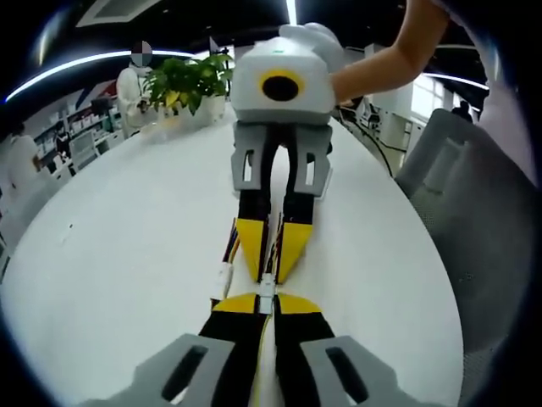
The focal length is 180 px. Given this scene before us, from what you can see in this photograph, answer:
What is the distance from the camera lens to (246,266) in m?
0.145

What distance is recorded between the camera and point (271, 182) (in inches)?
9.88

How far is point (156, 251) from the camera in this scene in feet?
0.511

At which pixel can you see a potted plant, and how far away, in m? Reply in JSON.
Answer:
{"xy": [187, 84], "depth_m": 0.445}

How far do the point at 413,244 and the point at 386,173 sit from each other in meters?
0.178

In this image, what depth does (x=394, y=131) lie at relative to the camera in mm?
2704

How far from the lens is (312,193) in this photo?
0.131 m

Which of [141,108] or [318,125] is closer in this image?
[318,125]

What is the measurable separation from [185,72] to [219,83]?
0.475 feet

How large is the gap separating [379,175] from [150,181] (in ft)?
1.378

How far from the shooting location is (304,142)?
0.442 ft

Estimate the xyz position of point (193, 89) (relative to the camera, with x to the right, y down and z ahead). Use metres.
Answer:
(-0.258, -0.410, 0.465)

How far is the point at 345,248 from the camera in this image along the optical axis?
155 mm

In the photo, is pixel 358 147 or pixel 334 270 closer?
pixel 334 270

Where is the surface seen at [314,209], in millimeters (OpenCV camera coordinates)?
(52, -1, 202)

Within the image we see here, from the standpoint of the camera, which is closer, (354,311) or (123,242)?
(354,311)

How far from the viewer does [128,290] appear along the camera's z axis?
116 millimetres

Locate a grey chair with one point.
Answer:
(474, 220)

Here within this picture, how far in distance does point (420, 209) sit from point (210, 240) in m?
0.298
